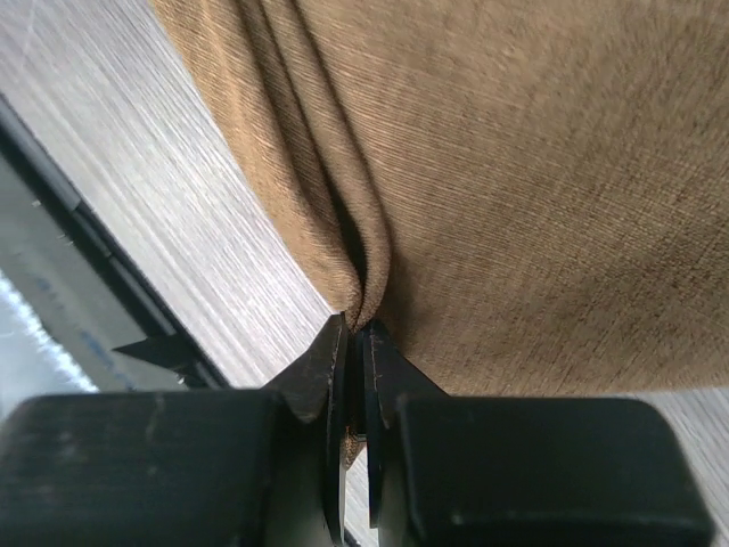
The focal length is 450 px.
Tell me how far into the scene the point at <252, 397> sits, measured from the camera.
Looks like 3.9 cm.
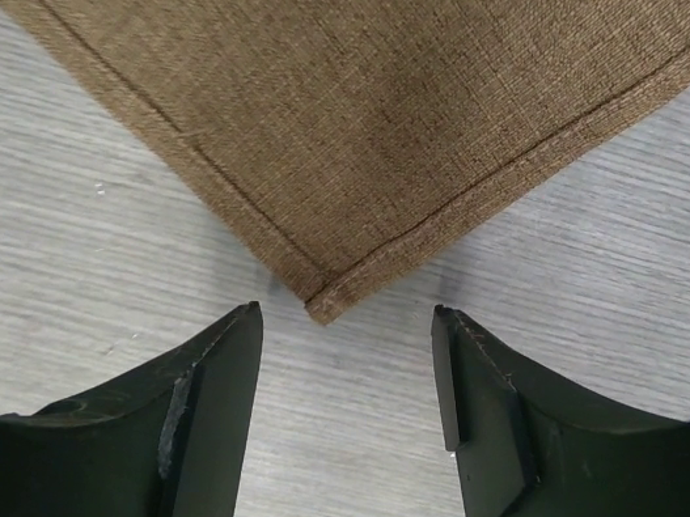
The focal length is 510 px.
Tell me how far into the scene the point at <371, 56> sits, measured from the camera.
Looks like 12.7 cm.
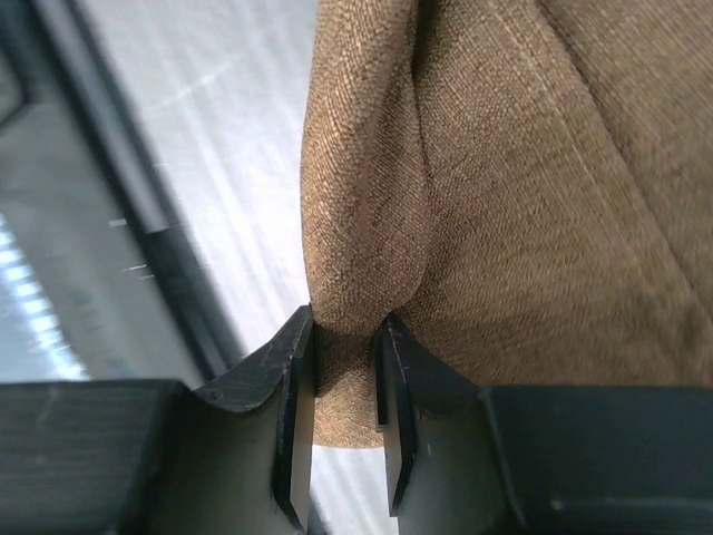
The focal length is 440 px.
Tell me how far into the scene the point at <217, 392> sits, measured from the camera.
Looks like 7.5 cm.
